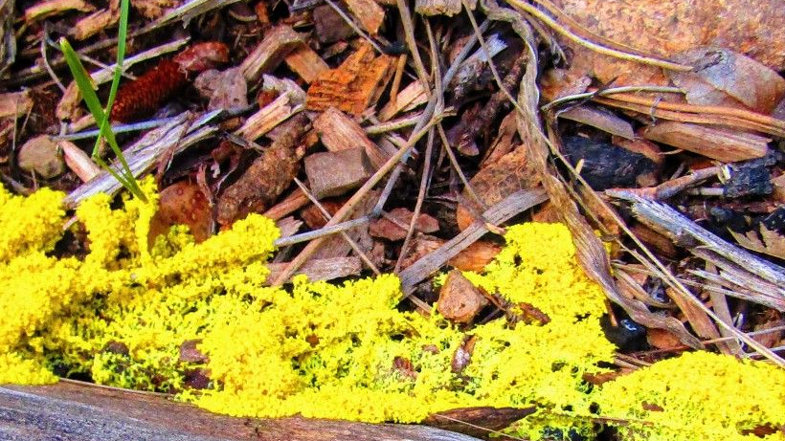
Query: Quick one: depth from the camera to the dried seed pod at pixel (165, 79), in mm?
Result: Looks like 323 millimeters.
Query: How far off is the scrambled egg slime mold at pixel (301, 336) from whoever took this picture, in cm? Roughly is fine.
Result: The scrambled egg slime mold at pixel (301, 336) sits about 28 centimeters away.
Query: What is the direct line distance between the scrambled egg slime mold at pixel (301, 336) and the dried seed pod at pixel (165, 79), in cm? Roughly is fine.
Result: Around 9 centimeters, point to point.
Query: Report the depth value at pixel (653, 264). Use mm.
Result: Close to 285 millimeters.
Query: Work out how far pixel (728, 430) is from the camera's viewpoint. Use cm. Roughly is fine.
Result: I'd say 26 centimeters.
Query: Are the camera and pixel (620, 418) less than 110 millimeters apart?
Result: No.
